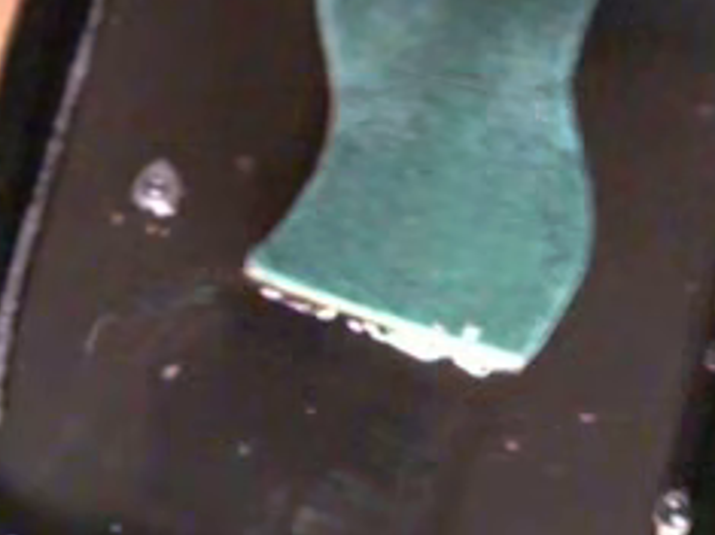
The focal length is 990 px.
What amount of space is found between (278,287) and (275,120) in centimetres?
4.2

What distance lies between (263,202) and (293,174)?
0.010 metres

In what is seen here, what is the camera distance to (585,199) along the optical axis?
0.820ft

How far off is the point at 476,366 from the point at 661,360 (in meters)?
0.048

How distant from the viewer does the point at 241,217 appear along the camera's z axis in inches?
9.62

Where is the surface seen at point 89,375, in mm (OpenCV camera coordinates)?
(-64, 26, 240)

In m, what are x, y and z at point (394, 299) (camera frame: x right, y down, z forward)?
(0.009, 0.008, 0.243)

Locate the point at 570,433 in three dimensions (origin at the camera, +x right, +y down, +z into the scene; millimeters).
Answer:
(54, 41, 248)

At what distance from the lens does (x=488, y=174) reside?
9.68 inches

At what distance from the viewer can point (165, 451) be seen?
0.241m

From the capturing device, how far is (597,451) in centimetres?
24.8

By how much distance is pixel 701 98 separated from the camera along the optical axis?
25.5cm

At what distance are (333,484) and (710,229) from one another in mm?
116

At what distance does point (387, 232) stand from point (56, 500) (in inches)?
3.99

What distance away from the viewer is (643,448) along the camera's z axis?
24.9 cm

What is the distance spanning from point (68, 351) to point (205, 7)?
9.0 centimetres

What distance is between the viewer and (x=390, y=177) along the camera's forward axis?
24.3 centimetres

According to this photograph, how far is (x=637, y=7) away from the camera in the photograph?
254mm
